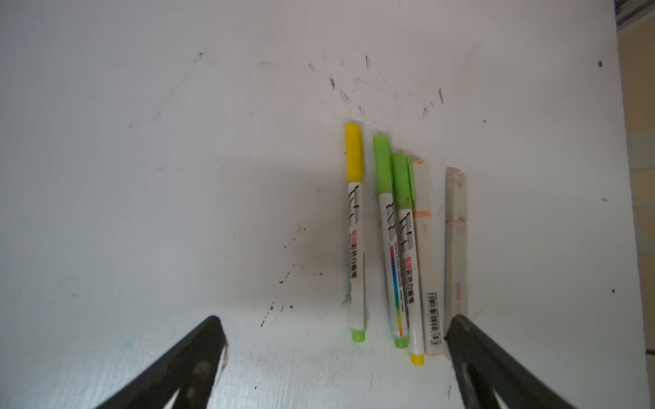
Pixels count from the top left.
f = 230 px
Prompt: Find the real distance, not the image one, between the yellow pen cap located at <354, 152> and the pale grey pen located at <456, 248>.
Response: 4.2 inches

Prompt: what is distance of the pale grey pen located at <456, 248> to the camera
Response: 7.0 inches

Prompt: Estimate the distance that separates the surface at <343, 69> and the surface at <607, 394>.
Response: 13.2 inches

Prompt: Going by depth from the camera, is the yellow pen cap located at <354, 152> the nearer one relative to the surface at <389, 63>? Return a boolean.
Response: True

